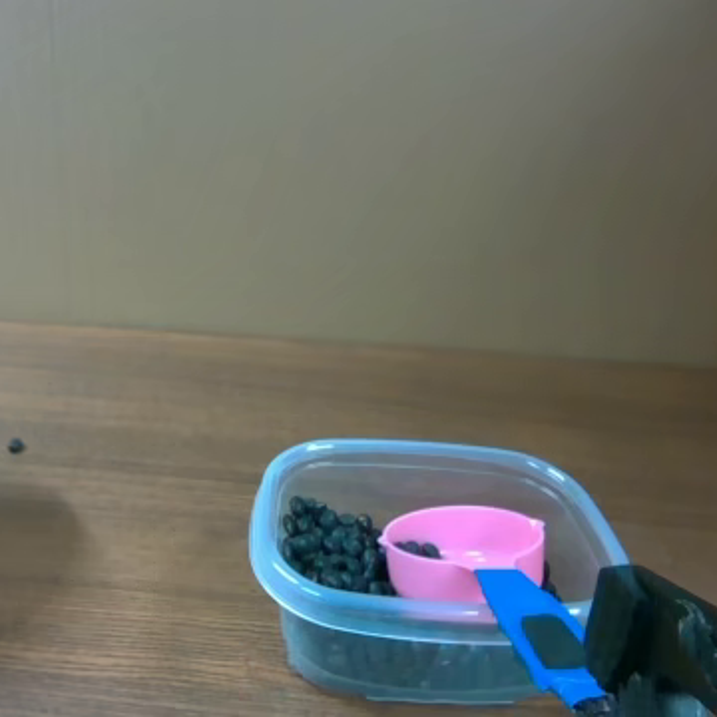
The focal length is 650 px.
Query: how far left-right is the pink scoop relative to the hand
Result: 9.6 cm to the right
Query: How far are the tips of the gripper jaws from the blue handle?
Result: 16.7 cm
Query: How far ahead of the fingertips, in the direction they point, is the pink scoop?
Result: 18.9 cm
